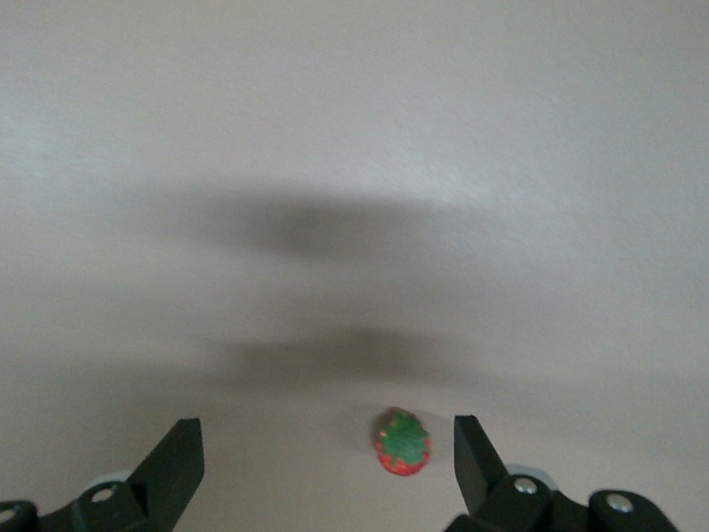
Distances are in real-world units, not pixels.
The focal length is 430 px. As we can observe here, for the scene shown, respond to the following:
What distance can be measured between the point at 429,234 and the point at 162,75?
17.9 cm

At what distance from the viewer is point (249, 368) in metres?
0.265

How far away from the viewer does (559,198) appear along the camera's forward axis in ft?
0.786

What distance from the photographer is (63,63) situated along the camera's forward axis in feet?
0.814

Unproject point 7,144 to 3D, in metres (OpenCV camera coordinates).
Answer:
(-0.211, -0.074, 0.256)

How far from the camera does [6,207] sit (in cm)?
26.1

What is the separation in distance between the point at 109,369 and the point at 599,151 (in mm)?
321

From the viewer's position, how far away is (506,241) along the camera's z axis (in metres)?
0.243

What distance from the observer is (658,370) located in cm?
24.5

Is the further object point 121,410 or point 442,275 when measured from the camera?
point 121,410

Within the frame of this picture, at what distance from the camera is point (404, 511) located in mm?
268

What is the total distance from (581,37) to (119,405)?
350mm

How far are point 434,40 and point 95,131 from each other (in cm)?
20.3

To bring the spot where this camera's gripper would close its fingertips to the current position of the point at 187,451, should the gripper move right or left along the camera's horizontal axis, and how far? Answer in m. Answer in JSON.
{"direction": "left", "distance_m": 0.044}

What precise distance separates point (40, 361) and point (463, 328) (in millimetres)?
268

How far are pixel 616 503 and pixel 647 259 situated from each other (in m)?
0.190

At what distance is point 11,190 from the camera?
10.23 inches

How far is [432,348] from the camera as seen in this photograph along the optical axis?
9.96 inches

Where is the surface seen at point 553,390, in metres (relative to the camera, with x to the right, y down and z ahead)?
(0.116, 0.073, 0.252)

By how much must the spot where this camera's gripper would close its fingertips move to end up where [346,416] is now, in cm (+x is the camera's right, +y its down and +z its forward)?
(0.4, 3.1, 9.9)

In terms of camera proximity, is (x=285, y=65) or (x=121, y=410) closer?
(x=285, y=65)

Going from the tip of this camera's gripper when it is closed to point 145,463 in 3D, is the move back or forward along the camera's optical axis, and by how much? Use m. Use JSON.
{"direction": "back", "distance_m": 0.045}

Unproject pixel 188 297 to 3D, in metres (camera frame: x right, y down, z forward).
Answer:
(-0.102, 0.018, 0.260)

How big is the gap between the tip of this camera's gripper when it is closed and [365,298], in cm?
9.9

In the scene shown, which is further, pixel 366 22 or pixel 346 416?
pixel 346 416
